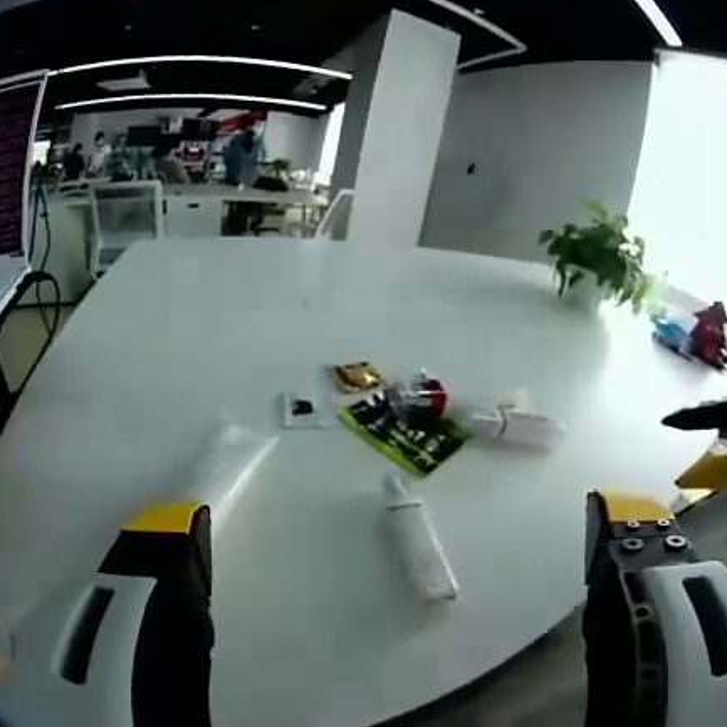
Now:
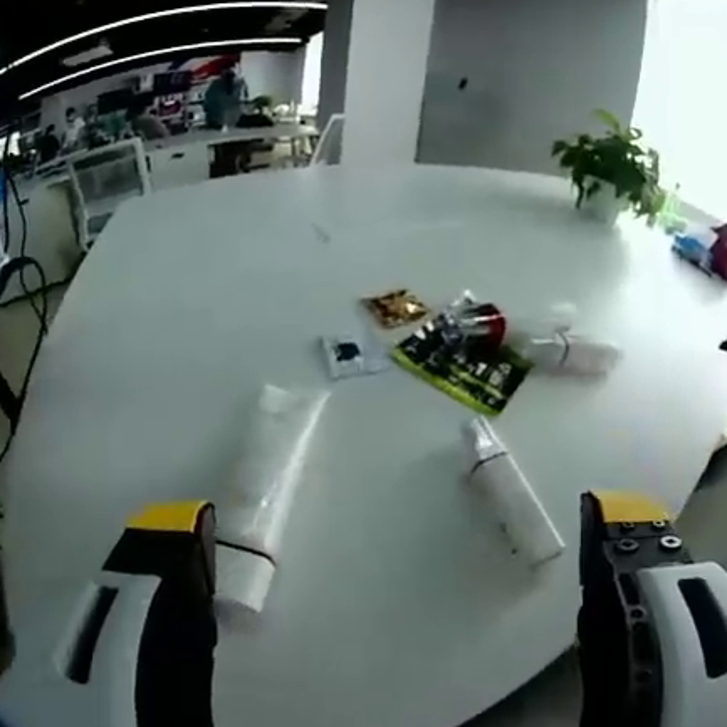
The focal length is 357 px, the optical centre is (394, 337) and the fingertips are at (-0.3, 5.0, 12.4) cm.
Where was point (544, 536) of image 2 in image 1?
[440, 578]
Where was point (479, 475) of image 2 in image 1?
[390, 521]
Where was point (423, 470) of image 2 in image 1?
[347, 513]
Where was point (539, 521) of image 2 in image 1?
[437, 565]
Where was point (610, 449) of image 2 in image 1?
[533, 515]
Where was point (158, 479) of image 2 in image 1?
[122, 481]
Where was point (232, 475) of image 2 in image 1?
[182, 487]
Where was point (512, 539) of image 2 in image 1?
[410, 578]
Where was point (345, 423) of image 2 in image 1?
[286, 466]
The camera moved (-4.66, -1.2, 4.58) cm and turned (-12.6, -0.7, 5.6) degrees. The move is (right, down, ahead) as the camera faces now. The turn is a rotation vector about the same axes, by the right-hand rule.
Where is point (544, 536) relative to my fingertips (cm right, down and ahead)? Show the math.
Same point in image 1: (440, 578)
Lens distortion: too large to triangulate
Estimated depth ≈ 18.2 cm
Right of the camera ≈ 9.3 cm
Down from the camera ≈ 12.3 cm
Offset = (right, down, depth) − fingertips = (9.3, 12.3, 18.2) − (-0.3, 5.0, 12.4) = (9.6, 7.3, 5.8) cm
Is that point where the fingertips would close? no
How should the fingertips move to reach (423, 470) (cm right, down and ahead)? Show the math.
Same point in image 1: (347, 513)
Lens distortion: too large to triangulate
Estimated depth ≈ 24.8 cm
Right of the camera ≈ 2.2 cm
Down from the camera ≈ 9.8 cm
Offset = (right, down, depth) − fingertips = (2.2, 9.8, 24.8) − (-0.3, 5.0, 12.4) = (2.5, 4.8, 12.4) cm
Is that point where the fingertips would close? no
